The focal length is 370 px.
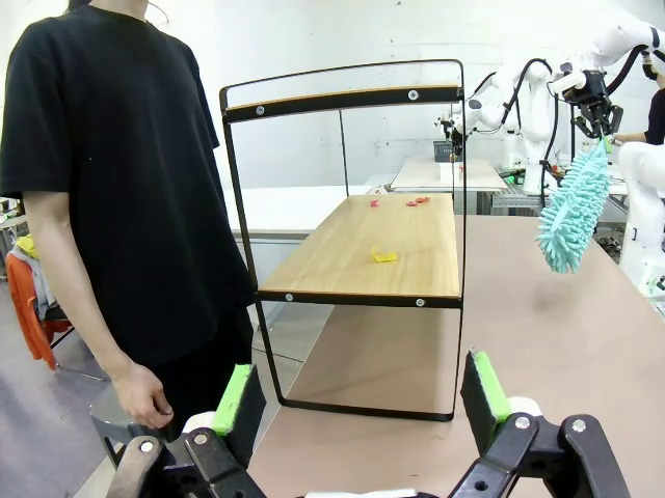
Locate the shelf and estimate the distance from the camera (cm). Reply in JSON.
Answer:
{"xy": [384, 250], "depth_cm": 43.4}

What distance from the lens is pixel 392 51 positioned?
287.7 cm

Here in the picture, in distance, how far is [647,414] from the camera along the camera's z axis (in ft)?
1.033

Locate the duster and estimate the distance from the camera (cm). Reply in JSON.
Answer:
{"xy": [573, 208], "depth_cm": 51.6}

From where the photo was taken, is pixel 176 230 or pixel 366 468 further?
pixel 176 230

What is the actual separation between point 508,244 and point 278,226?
0.673 m

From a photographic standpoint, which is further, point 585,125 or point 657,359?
point 585,125

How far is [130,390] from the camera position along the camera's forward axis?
47.5cm

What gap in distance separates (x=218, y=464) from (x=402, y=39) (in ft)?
11.325

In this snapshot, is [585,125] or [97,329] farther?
[585,125]

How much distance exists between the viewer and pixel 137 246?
0.483 m

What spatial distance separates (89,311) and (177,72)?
41.0cm

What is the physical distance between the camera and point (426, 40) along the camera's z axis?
2.776 meters

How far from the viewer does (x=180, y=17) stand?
152.6 centimetres

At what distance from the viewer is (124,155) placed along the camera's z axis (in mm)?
442

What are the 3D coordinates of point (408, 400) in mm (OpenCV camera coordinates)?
(81, 158, 422)

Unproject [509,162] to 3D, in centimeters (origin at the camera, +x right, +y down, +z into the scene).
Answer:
(115.6, -72.3, 232.2)

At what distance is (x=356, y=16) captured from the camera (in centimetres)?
280.8

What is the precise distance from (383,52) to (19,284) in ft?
10.304
